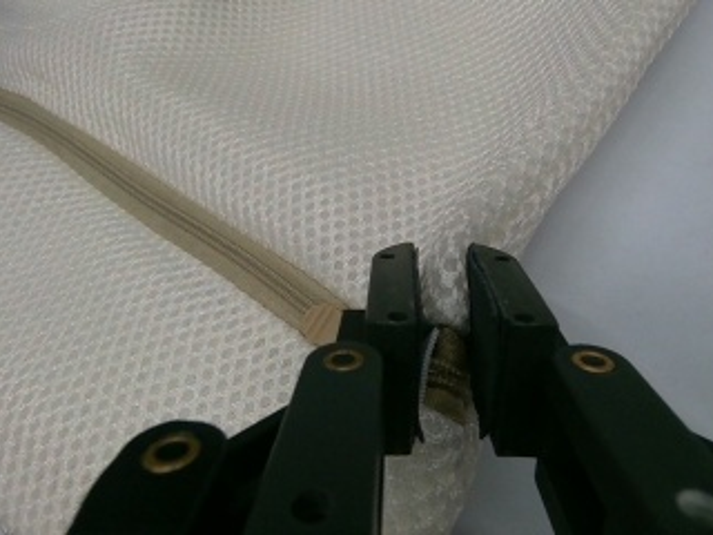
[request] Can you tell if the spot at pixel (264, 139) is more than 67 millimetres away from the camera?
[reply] Yes
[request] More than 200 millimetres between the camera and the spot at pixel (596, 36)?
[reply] No
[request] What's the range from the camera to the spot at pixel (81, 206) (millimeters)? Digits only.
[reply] 180
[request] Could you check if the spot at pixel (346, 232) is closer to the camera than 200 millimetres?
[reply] Yes
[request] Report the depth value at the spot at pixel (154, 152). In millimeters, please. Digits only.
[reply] 179
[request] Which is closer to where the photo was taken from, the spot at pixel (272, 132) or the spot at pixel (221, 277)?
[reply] spot at pixel (221, 277)
